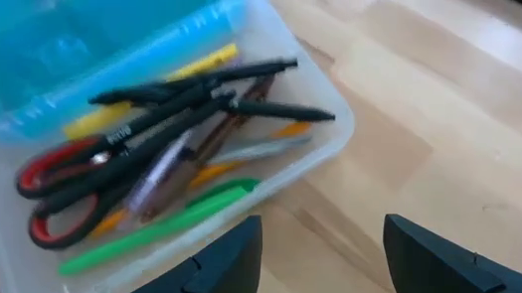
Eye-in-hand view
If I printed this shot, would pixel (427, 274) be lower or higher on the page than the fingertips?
Pixel (427, 274) is lower in the shot.
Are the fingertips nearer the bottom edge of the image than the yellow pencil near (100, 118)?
Yes.
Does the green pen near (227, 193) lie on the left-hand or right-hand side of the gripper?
Looks like left.
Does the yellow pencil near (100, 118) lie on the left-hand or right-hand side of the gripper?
Looks like left.
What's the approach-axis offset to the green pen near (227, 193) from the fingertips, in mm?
Close to 91 millimetres.
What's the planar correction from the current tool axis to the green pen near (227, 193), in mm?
It's 56 millimetres to the left and 24 millimetres down.
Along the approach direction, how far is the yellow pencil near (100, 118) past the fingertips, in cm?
About 13.1 centimetres, forward only.
